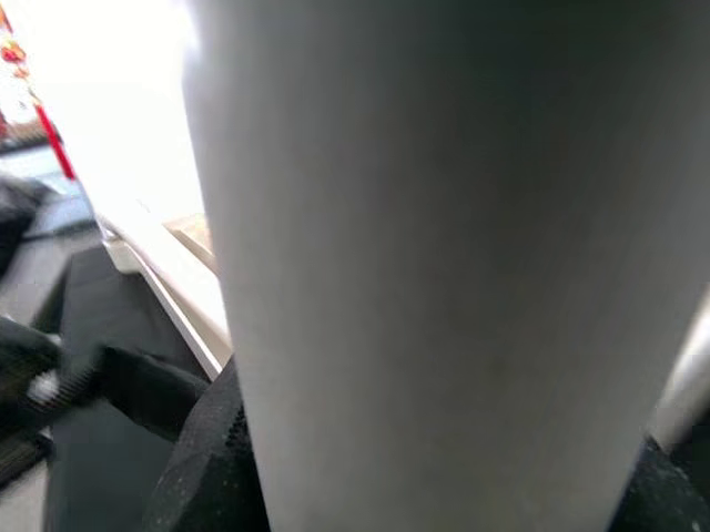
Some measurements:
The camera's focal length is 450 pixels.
camera to the leg at (444, 277) distance pls
I need it in cm. Digits only. Answer: 4.6
Hey, which is nearer the camera, point (216, 474) or point (515, 130)? Answer: point (515, 130)
What's the camera depth reading for point (556, 201)? I need it in cm. Digits only. Answer: 4.3
Estimate the distance between the camera and point (429, 319). I need it in cm. Digits only. Answer: 4.8
what is distance of point (468, 265) to the camera
I need it in cm. Digits only. Answer: 4.5
Work out how far point (569, 335) is from the camera's viewpoint. I need it in cm. Digits only. Answer: 4.9
Measure the leg at (444, 277) to point (172, 487), straight line. I need it in cm. Digits only. Answer: 4.7
Based on this photo, what's the distance between point (468, 265) and point (515, 130)? I need it in cm. Digits only. Answer: 1.3
